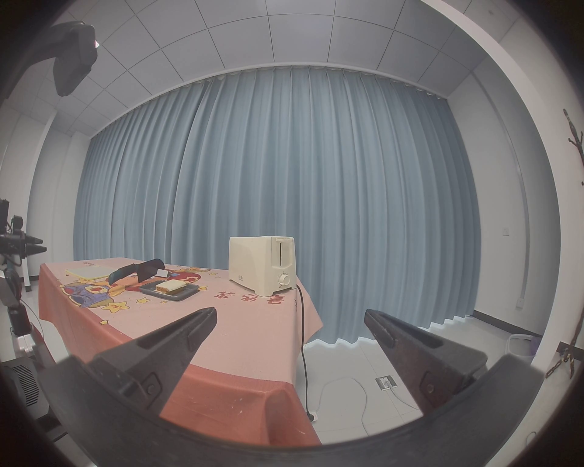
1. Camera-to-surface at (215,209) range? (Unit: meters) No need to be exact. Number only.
1.2
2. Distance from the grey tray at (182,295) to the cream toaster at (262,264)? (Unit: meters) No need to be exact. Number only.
0.2
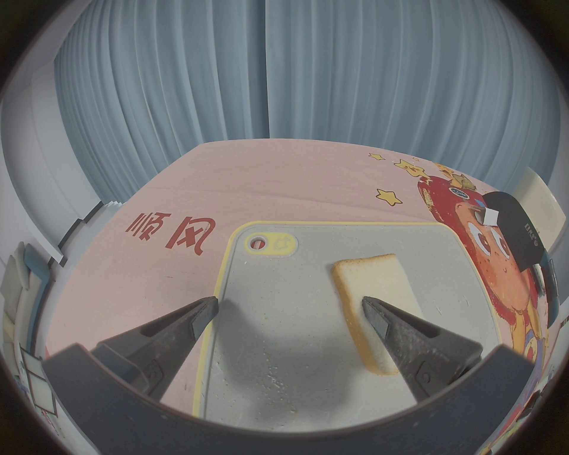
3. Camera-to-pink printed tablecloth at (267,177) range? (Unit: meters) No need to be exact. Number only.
0.2
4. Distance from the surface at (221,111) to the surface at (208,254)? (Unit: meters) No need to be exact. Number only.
0.9
